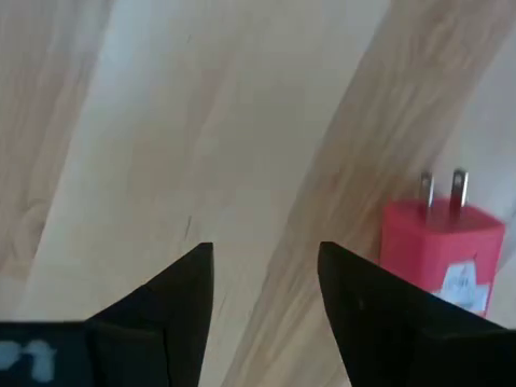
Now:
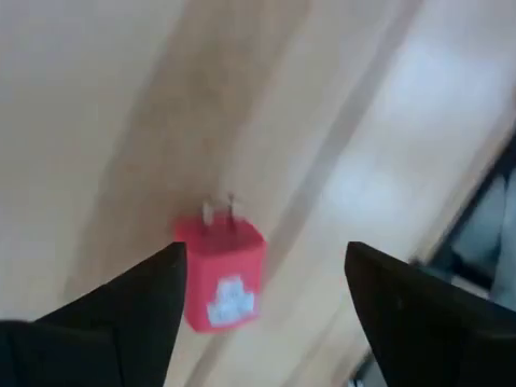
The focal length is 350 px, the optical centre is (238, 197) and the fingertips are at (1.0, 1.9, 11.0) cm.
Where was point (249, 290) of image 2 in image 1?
[483, 274]
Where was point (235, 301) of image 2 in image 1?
[465, 288]
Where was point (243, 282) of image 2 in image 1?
[476, 264]
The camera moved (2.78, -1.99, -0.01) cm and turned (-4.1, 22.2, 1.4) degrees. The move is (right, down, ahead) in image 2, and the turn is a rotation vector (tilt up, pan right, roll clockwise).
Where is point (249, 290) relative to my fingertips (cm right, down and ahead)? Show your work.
Same point in image 1: (483, 274)
Lens distortion: small
Without the rotation = (483, 274) rotated by (4.1, -22.2, -1.4) degrees = (317, 234)
Parallax in x = 317 − 249 = 68 px
Pixels from centre = 317 − 238 = 79 px
Depth = (focal length × move right − pixels from centre × move ahead) ÷ parallax = (350 × 2.78 − 79 × (-0.01)) ÷ 68 = (973 − (-0.79)) ÷ 68 = 973.79 ÷ 68 = 14.3 cm
Right of the camera = (x − centre x) × depth ÷ focal length = (249 − 238) × 14.3 ÷ 350 = 0.4 cm
Down from the camera = (y − centre y) × depth ÷ focal length = (290 − 197) × 14.3 ÷ 350 = 3.8 cm
From the fingertips = (right, down, depth) − fingertips = (0.4, 3.8, 14.3) − (1.0, 1.9, 11.0) = (-0.6, 1.9, 3.3) cm
Would the fingertips close on that exact spot? no
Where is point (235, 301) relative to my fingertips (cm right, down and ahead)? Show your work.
Same point in image 1: (465, 288)
Lens distortion: small
Without the rotation = (465, 288) rotated by (4.1, -22.2, -1.4) degrees = (304, 247)
Parallax in x = 304 − 235 = 69 px
Pixels from centre = 304 − 238 = 66 px
Depth = (focal length × move right − pixels from centre × move ahead) ÷ parallax = (350 × 2.78 − 66 × (-0.01)) ÷ 69 = (973 − (-0.66)) ÷ 69 = 973.66 ÷ 69 = 14.1 cm
Right of the camera = (x − centre x) × depth ÷ focal length = (235 − 238) × 14.1 ÷ 350 = -0.1 cm
Down from the camera = (y − centre y) × depth ÷ focal length = (301 − 197) × 14.1 ÷ 350 = 4.2 cm
From the fingertips = (right, down, depth) − fingertips = (-0.1, 4.2, 14.1) − (1.0, 1.9, 11.0) = (-1.1, 2.3, 3.1) cm
Would the fingertips close on that exact spot? no
